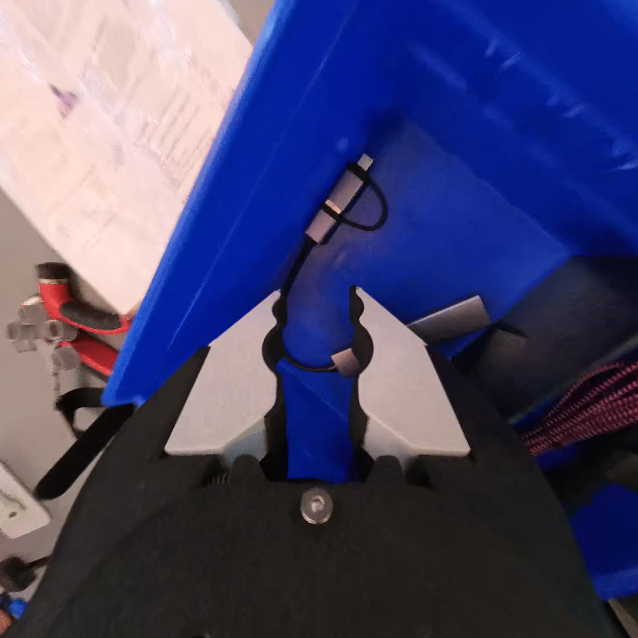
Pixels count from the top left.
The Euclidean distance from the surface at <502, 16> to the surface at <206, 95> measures 174 millimetres.
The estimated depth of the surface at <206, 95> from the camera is 174 millimetres.
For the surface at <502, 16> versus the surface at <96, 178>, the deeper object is the surface at <96, 178>.
